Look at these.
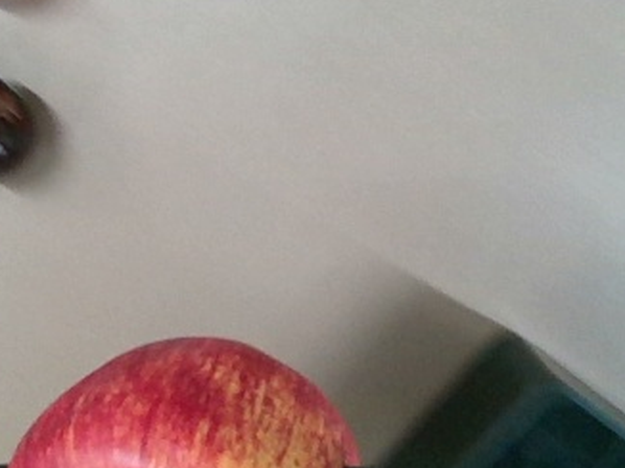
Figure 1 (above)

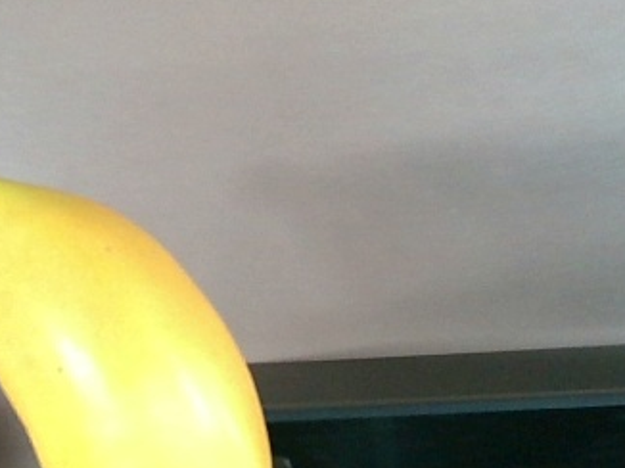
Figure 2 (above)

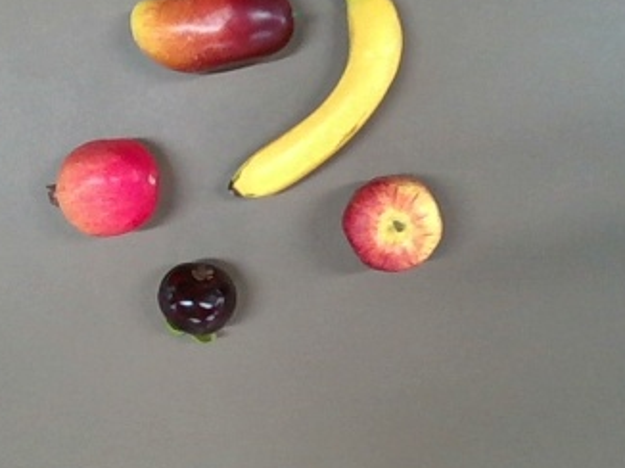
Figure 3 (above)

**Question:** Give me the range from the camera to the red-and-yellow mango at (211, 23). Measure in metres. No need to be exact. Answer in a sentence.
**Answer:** The red-and-yellow mango at (211, 23) sits 0.53 m from the camera.

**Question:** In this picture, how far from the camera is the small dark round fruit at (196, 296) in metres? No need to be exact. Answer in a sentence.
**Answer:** The small dark round fruit at (196, 296) has a depth from the camera of 0.56 m.

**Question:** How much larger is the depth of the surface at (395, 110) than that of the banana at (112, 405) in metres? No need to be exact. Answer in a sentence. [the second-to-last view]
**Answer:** The range offset of the surface at (395, 110) beyond the banana at (112, 405) is 0.24 m.

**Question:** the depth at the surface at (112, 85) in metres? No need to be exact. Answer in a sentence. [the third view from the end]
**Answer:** By my estimate, the surface at (112, 85) is 0.42 m from the camera.

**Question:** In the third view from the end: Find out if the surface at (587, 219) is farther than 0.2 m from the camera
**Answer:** Yes

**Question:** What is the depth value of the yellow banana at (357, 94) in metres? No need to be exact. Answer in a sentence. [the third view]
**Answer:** The camera depth at the yellow banana at (357, 94) is 0.55 m.

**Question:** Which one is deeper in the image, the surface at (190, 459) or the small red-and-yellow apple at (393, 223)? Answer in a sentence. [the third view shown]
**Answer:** Of the two, the small red-and-yellow apple at (393, 223) and the surface at (190, 459), the farther is the surface at (190, 459).

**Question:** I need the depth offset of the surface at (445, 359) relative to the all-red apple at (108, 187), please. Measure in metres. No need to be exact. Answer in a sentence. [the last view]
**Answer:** Subtracting the depth of the all-red apple at (108, 187) from that of the surface at (445, 359) gives 0.09 m.

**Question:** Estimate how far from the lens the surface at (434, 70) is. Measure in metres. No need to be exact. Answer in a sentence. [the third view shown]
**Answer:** The estimated depth of the surface at (434, 70) from the camera is 0.59 m.

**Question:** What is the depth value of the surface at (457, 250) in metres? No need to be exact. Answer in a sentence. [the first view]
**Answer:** The camera sees the surface at (457, 250) at a depth of 0.43 m.

